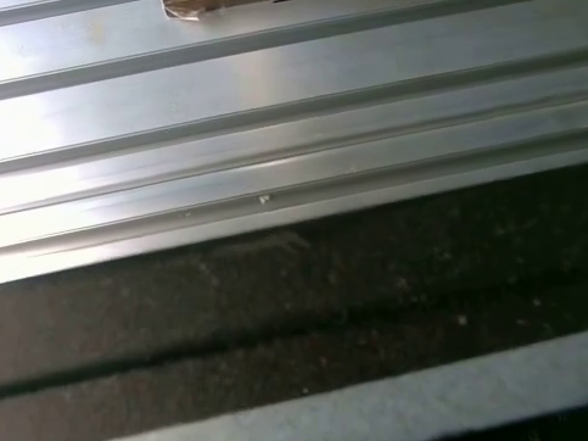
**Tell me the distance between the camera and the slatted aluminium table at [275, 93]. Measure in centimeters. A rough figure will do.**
23 cm

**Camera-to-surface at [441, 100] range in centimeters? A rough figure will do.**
23 cm

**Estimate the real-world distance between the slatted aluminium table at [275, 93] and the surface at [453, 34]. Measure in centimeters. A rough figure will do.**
9 cm

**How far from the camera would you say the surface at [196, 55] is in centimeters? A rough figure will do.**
24 cm

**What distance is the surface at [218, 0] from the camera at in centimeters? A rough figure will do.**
24 cm

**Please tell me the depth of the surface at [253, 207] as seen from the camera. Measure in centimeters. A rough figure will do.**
22 cm

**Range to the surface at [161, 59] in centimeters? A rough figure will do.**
24 cm

